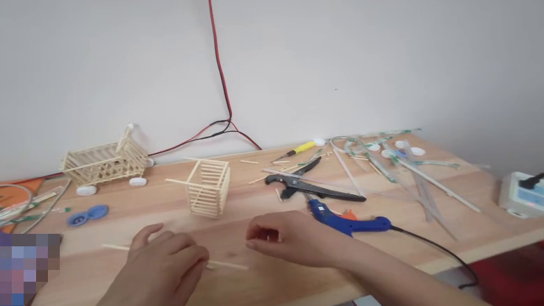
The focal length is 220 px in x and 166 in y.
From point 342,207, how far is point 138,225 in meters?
0.376

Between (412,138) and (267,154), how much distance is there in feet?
1.393

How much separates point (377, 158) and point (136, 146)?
0.556 metres

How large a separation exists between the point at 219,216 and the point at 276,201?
0.115 meters

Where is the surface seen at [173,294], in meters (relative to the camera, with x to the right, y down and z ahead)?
(-0.102, 0.190, 0.221)

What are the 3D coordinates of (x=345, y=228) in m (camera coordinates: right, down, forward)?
(0.116, 0.162, 0.390)

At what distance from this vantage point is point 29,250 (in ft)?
0.933

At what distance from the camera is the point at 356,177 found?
52.6 cm

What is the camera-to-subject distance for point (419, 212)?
1.520 ft

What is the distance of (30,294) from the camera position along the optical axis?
26.7cm

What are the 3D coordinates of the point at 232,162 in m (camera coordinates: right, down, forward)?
(-0.099, 0.031, 0.524)

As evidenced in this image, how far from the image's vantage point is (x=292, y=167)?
0.523 m

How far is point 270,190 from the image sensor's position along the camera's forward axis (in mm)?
464

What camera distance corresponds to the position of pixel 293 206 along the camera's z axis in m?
0.439

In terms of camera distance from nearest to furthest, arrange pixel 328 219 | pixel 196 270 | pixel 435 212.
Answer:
pixel 196 270 < pixel 328 219 < pixel 435 212

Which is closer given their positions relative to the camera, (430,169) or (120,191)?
(120,191)

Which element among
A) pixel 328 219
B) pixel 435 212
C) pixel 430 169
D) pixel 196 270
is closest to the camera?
pixel 196 270

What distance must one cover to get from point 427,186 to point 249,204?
0.381m

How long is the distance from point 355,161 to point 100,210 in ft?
1.849

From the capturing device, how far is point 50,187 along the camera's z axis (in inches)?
15.90

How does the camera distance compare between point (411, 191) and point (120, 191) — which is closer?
point (120, 191)

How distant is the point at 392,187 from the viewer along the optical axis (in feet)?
1.681

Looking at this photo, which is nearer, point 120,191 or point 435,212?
point 120,191
